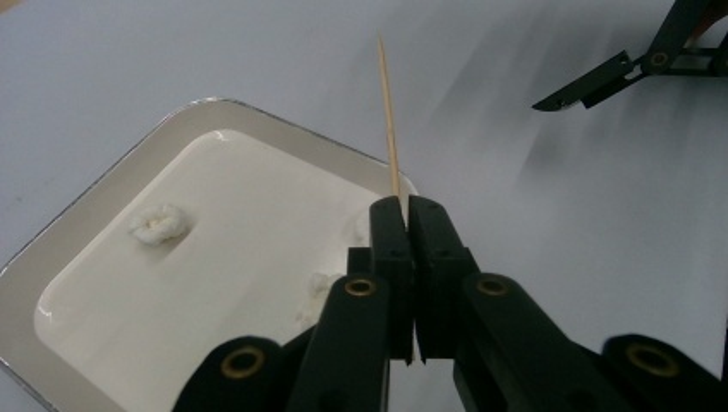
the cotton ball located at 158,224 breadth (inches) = 0.6
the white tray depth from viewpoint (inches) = 6.6
